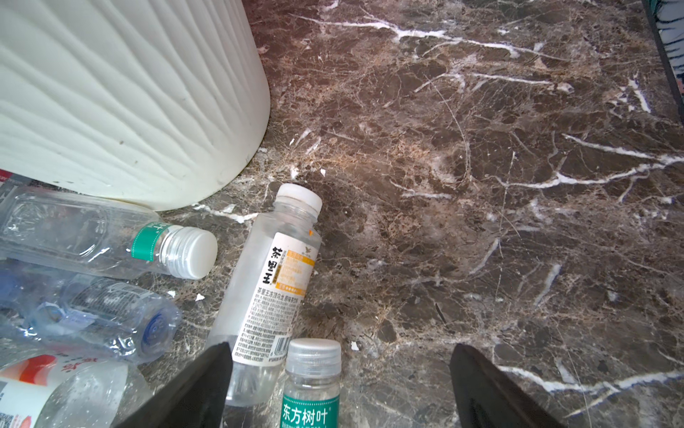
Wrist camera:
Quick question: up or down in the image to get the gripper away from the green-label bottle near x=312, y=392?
Up
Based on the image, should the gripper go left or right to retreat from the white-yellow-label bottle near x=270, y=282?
Right
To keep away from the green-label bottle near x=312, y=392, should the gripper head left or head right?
Right
